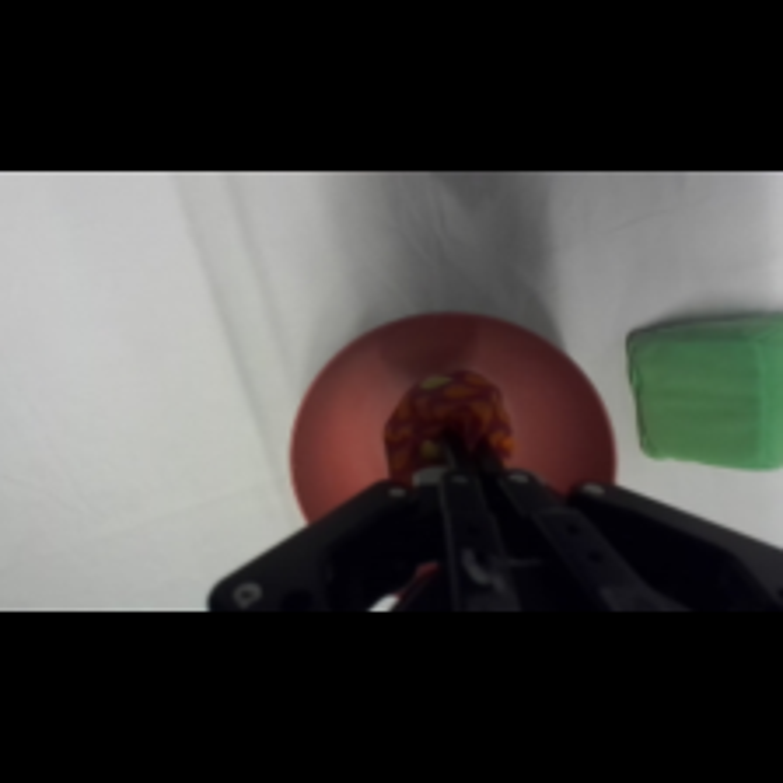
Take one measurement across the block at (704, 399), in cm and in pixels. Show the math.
True span ≈ 8.3 cm
Opposite edges: (704, 316), (704, 463)
Span in the image = 463 − 316 = 147 px
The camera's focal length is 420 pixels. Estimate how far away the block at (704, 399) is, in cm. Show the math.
Depth = focal length × true span ÷ span in the image = 420 × 8.3 ÷ 147 = 23.7 cm
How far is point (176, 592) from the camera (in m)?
0.35
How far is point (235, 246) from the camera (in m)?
0.27
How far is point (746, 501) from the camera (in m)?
0.27
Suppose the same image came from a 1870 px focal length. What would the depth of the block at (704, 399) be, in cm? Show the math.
Depth = focal length × true span ÷ span in the image = 1870 × 8.3 ÷ 147 = 105.6 cm
